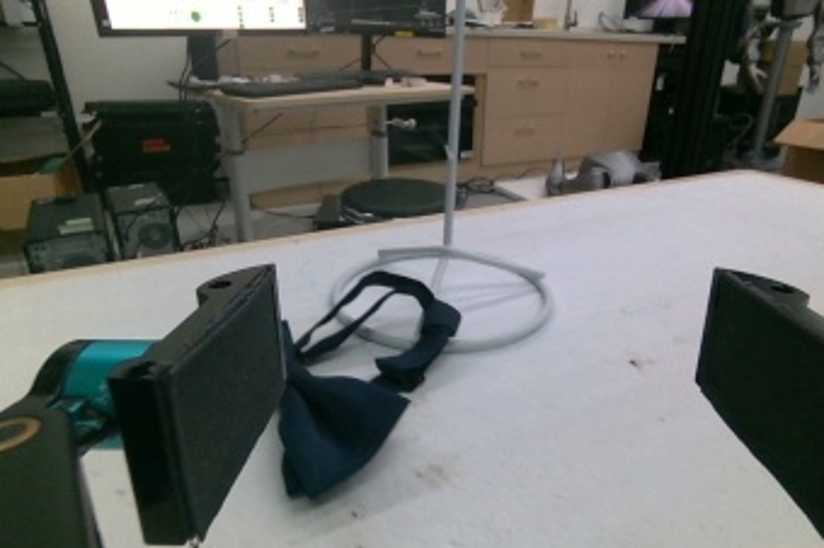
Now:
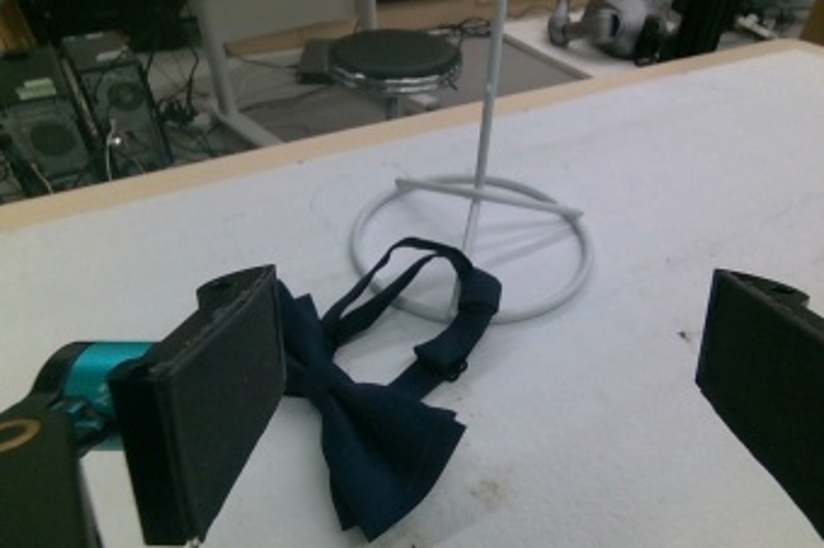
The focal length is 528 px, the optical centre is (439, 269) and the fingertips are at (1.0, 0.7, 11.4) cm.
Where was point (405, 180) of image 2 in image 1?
[387, 250]
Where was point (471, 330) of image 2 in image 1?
[429, 348]
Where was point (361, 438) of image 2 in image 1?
[314, 417]
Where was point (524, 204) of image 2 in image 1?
[489, 263]
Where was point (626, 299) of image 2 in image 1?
[581, 337]
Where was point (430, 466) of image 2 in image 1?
[374, 435]
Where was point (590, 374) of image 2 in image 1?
[541, 389]
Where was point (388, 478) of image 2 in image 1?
[335, 449]
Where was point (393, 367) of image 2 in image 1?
[356, 375]
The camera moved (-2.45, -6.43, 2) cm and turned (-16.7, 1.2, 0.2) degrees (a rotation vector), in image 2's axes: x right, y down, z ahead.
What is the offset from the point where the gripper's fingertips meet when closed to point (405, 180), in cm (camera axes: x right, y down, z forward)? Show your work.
Match in image 1: (387, 250)
Lens distortion: small
With the camera's turn undone = (387, 250) rotated by (16.7, -1.2, -0.2) degrees = (372, 90)
Disparity in y = 90 − 180 = -90 px
Pixels from centre = 90 − 269 = -179 px
Depth = (focal length × move down − pixels from centre × move ahead) ÷ disparity = (528 × (-6.43) − (-179) × 2) ÷ (-90) = (-3395.04 − (-358)) ÷ (-90) = -3037.04 ÷ (-90) = 33.7 cm
Right of the camera = (x − centre x) × depth ÷ focal length = (405 − 439) × 33.7 ÷ 528 = -2.2 cm
Down from the camera = (y − centre y) × depth ÷ focal length = (180 − 269) × 33.7 ÷ 528 = -5.7 cm
Offset = (right, down, depth) − fingertips = (-2.2, -5.7, 33.7) − (1.0, 0.7, 11.4) = (-3.2, -6.4, 22.3) cm
Between the fingers? no
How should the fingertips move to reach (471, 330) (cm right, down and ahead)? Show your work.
Match in image 1: (429, 348)
Lens distortion: small
With the camera's turn undone = (429, 348) rotated by (16.7, -1.2, -0.2) degrees = (418, 193)
Disparity in y = 193 − 330 = -137 px
Pixels from centre = 193 − 269 = -76 px
Depth = (focal length × move down − pixels from centre × move ahead) ÷ disparity = (528 × (-6.43) − (-76) × 2) ÷ (-137) = (-3395.04 − (-152)) ÷ (-137) = -3243.04 ÷ (-137) = 23.7 cm
Right of the camera = (x − centre x) × depth ÷ focal length = (471 − 439) × 23.7 ÷ 528 = 1.4 cm
Down from the camera = (y − centre y) × depth ÷ focal length = (330 − 269) × 23.7 ÷ 528 = 2.7 cm
Offset = (right, down, depth) − fingertips = (1.4, 2.7, 23.7) − (1.0, 0.7, 11.4) = (0.4, 2.0, 12.3) cm
Between the fingers? no
